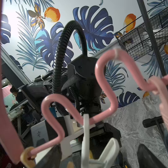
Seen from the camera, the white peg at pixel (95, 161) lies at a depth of 9.5 centimeters.
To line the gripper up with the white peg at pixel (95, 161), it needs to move 0.4 centimeters to the left.
